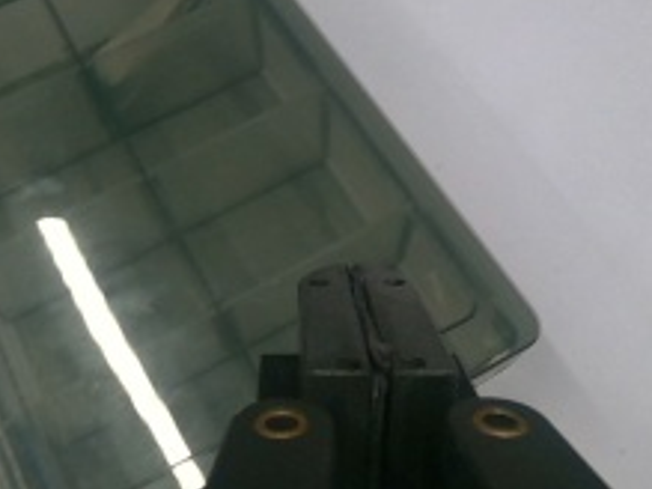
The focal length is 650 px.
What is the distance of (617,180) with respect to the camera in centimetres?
24.1

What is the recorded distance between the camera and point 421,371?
7.7 cm

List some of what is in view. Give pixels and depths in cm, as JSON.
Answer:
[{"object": "box", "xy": [114, 219], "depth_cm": 22.9}]

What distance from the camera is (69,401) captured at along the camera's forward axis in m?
0.201

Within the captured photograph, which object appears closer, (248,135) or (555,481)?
(555,481)

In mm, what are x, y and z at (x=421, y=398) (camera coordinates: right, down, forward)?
(11, 18, 77)

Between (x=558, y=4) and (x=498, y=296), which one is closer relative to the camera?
(x=498, y=296)

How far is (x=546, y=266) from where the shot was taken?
0.743 ft

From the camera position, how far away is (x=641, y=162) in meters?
0.245

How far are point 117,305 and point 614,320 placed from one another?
0.167 meters

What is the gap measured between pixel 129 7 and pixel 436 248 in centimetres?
15.2

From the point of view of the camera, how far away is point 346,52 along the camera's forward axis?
10.42 inches

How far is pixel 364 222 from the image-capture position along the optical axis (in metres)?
0.226

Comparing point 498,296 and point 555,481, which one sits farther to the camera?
point 498,296

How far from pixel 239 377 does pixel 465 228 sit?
9.5cm

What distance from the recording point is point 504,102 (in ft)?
0.835

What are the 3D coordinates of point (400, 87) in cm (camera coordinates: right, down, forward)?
(2.9, -6.1, 25.7)

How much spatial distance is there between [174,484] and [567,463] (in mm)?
153
